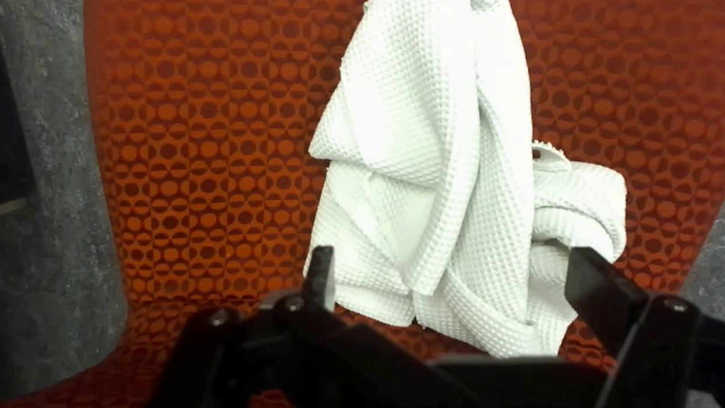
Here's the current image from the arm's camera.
1. Between the point at [156, 211] and the point at [678, 378], which is further from where the shot was taken? Tell me briefly.
The point at [156, 211], I'd say.
2. The point at [392, 307] or the point at [371, 73]: which one is farther away from the camera? Tell me briefly.
The point at [392, 307], by depth.
3. Which has the larger depth value, the point at [83, 311] or the point at [64, 18]? Tell me briefly.
The point at [83, 311], by depth.
4. Range to the point at [268, 81] (centimeters)? Roughly is fine. Tell me briefly.
Roughly 33 centimeters from the viewpoint.
